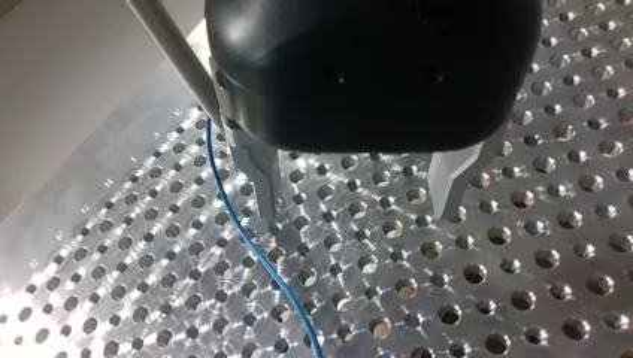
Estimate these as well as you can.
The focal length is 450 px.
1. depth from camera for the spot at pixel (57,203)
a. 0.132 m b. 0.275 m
b
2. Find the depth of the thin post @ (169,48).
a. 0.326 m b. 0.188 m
b
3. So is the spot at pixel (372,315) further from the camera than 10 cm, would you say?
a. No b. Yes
b
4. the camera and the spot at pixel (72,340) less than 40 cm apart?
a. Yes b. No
a
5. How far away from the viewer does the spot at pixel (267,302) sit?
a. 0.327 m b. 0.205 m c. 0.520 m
b
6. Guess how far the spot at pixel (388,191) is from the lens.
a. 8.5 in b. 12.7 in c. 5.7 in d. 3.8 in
a
